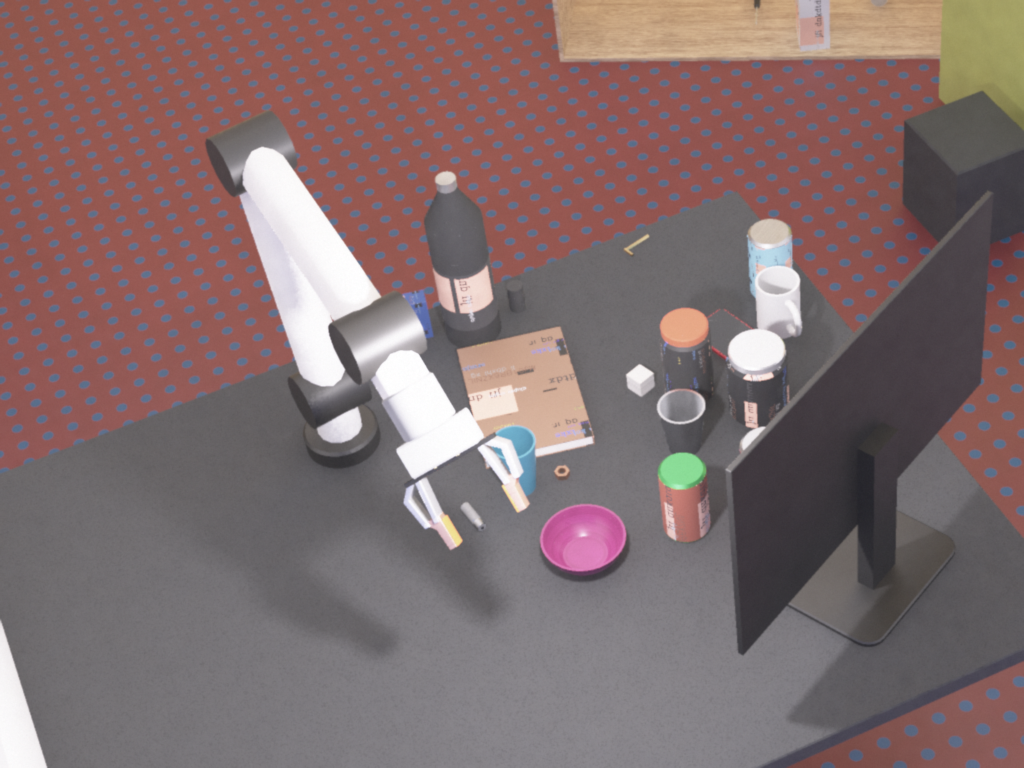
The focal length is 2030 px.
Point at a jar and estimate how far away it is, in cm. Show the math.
Pixel: (687, 352)
Endpoints: (683, 309), (688, 388)
Size in the image = √((688 - 683)² + (388 - 309)²) = 79 px
Physical size ≈ 11.7 cm
Distance = focal length · physical size / size in the image = 2030 · 11.7 / 79 = 300.6 cm
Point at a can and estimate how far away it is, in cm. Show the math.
Pixel: (684, 497)
Endpoints: (661, 499), (707, 495)
Size in the image = √((707 - 661)² + (499 - 495)²) = 46 px
Physical size ≈ 6.4 cm
Distance = focal length · physical size / size in the image = 2030 · 6.4 / 46 = 282.4 cm
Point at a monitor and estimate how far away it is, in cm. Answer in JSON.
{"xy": [861, 457], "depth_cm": 255.9}
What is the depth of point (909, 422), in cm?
265.9
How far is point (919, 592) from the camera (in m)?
2.72
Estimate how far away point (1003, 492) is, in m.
3.71
